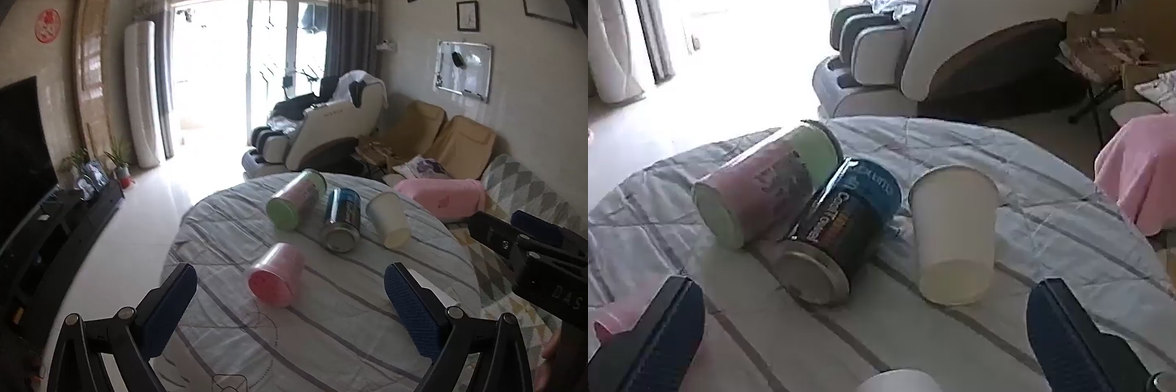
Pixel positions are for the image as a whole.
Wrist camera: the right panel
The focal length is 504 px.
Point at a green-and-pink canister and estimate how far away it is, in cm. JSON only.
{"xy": [768, 192], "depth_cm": 40.9}
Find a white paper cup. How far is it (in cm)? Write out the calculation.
Pixel: (955, 233)
Edge pixels: (953, 164), (953, 307)
Size in pixels = 307 - 164 = 143 px
True size ≈ 10.5 cm
Distance = focal length * true size / size in pixels = 504 * 10.5 / 143 = 37.0 cm
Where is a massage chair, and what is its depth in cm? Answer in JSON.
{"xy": [995, 5], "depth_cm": 171.3}
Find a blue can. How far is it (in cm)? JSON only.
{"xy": [840, 241], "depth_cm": 34.4}
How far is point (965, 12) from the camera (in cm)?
169.1
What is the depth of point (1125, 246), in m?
0.375
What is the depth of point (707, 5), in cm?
324.3
